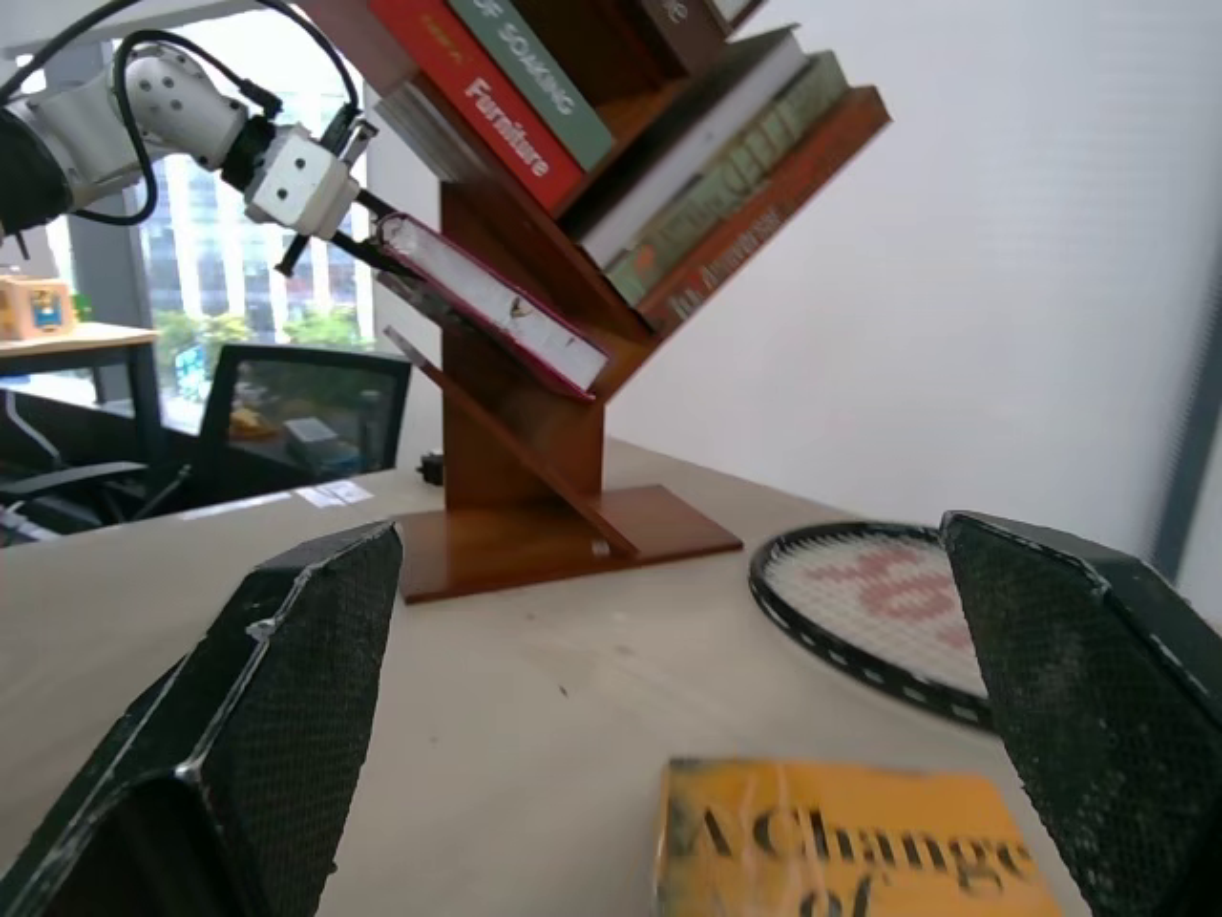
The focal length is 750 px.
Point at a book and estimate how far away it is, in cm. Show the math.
Pixel: (760, 839)
Edges: (659, 837), (1022, 837)
Apparent size = 1022 - 659 = 363 px
Physical size ≈ 15.2 cm
Distance = focal length · physical size / apparent size = 750 · 15.2 / 363 = 31.4 cm
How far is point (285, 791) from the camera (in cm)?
6.7
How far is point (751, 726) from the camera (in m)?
0.41
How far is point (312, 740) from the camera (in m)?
0.07
